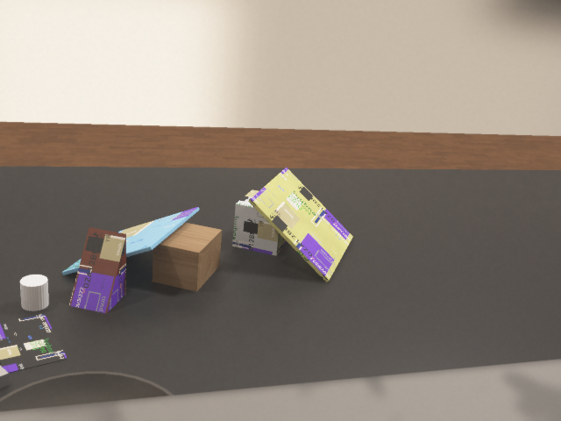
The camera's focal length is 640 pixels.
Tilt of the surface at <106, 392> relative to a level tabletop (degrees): 52
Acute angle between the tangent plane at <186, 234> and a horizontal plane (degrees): 0
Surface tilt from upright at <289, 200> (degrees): 52
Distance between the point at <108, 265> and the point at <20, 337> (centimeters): 11.2
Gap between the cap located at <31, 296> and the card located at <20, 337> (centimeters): 1.0
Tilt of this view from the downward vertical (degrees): 69
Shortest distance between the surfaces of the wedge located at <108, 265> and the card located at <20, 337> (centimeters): 2.9
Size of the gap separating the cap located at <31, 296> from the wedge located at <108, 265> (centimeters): 2.1
